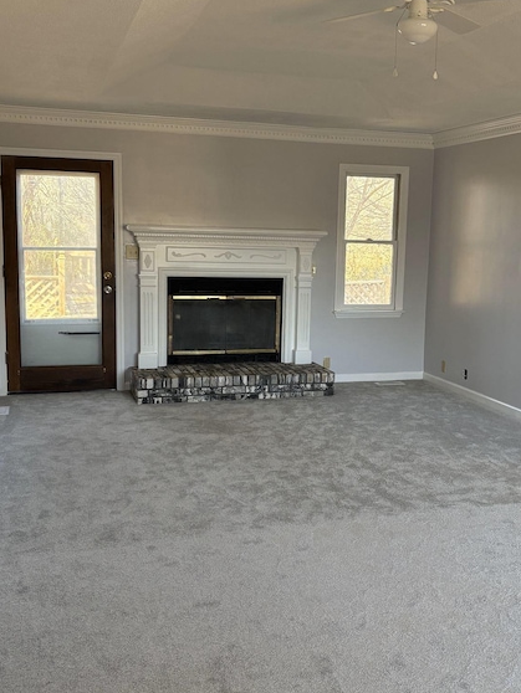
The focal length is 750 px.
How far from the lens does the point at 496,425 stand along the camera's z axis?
5.88m

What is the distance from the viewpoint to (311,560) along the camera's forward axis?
3.44 m

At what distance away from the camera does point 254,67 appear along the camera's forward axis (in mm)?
5058

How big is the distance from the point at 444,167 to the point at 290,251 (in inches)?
67.8

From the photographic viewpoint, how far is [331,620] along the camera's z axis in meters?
2.92

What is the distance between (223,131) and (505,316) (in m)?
3.04

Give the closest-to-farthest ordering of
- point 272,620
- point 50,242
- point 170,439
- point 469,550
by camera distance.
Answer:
1. point 272,620
2. point 469,550
3. point 170,439
4. point 50,242

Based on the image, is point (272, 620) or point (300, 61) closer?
point (272, 620)

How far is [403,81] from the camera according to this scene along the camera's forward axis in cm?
528

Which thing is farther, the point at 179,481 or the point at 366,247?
the point at 366,247

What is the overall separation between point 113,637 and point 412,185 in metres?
5.65

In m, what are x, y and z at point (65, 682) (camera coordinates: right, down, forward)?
(-0.64, 1.11, 2.53)

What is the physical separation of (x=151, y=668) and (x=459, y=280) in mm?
5211

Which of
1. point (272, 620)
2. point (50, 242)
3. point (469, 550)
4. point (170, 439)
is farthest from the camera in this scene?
point (50, 242)

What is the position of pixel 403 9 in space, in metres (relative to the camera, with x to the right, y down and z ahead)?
(0.70, -1.66, 3.60)

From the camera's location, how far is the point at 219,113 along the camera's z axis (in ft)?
21.0

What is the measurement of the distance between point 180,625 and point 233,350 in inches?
176

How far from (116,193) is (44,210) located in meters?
0.64

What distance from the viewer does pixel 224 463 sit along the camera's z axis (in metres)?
4.86

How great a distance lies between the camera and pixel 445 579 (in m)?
3.25

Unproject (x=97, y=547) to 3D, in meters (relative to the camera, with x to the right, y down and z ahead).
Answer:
(-0.76, 0.94, 3.58)

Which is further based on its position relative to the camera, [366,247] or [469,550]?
[366,247]

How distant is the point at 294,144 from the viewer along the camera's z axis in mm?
7038
